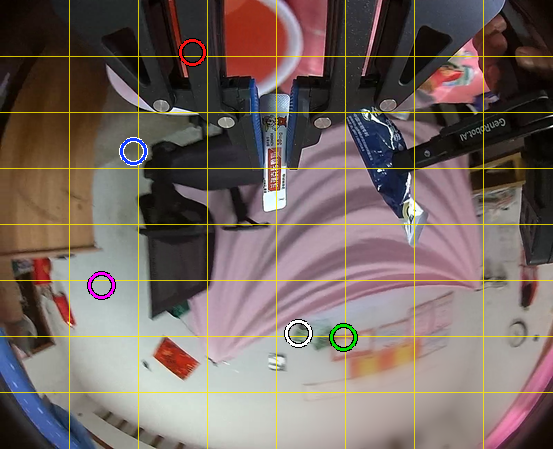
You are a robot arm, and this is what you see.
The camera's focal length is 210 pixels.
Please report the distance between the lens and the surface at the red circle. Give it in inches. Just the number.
1.5

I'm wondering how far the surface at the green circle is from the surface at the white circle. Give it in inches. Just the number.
11.2

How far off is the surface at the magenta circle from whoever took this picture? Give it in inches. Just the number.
49.1

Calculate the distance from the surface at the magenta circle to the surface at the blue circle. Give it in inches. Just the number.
44.6

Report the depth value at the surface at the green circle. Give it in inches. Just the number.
43.5

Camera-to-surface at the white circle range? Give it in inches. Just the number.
44.3

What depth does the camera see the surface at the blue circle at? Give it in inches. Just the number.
48.4

